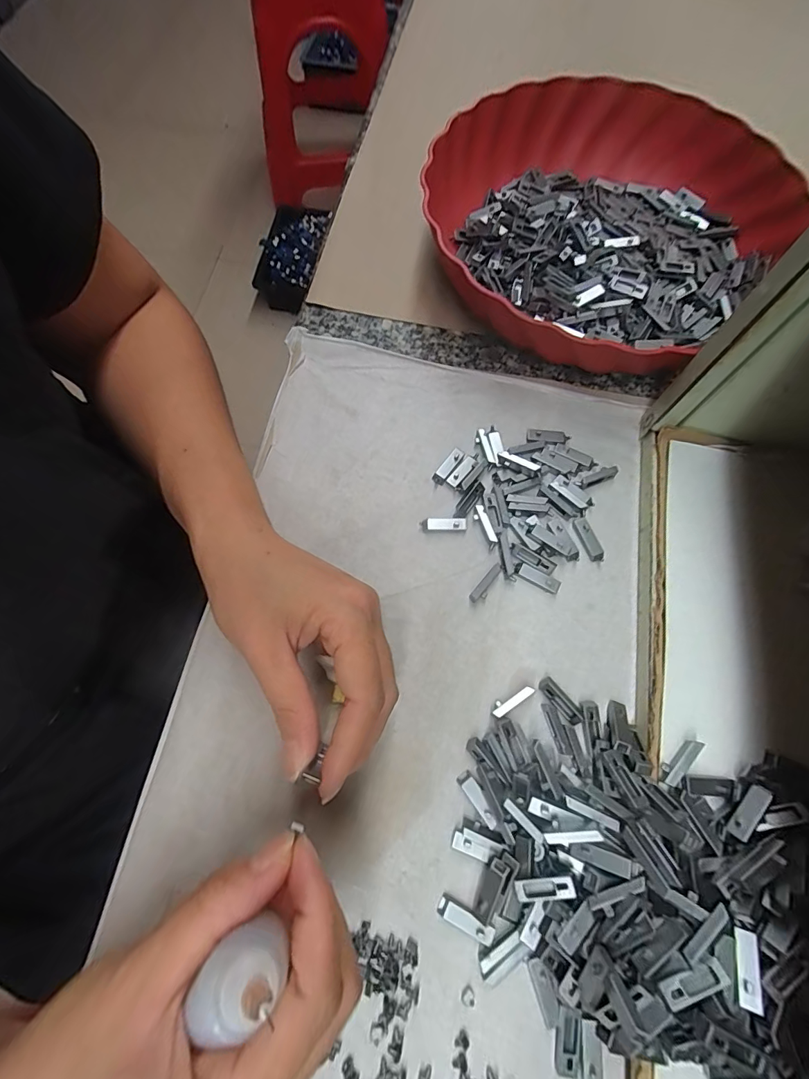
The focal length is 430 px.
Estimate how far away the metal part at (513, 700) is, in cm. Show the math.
Edge pixels: (492, 717), (531, 686)
Physical span ≈ 2.5 cm
Apparent span = sqrt((531 - 492)^2 + (717 - 686)^2) = 50 px
Distance = focal length * physical span / apparent span = 430 * 2.5 / 50 = 21.5 cm
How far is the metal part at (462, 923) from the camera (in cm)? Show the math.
Edge pixels: (438, 903), (493, 941)
Physical span ≈ 2.9 cm
Apparent span = sqrt((493 - 438)^2 + (941 - 903)^2) = 67 px
Distance = focal length * physical span / apparent span = 430 * 2.9 / 67 = 18.6 cm
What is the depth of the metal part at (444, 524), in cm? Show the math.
Edge pixels: (421, 525), (467, 525)
Physical span ≈ 2.6 cm
Apparent span = 467 - 421 = 46 px
Distance = focal length * physical span / apparent span = 430 * 2.6 / 46 = 24.3 cm
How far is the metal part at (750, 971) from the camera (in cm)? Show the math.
Edge pixels: (745, 929), (751, 1013)
Physical span ≈ 3.1 cm
Apparent span = sqrt((751 - 745)^2 + (1013 - 929)^2) = 84 px
Distance = focal length * physical span / apparent span = 430 * 3.1 / 84 = 15.9 cm
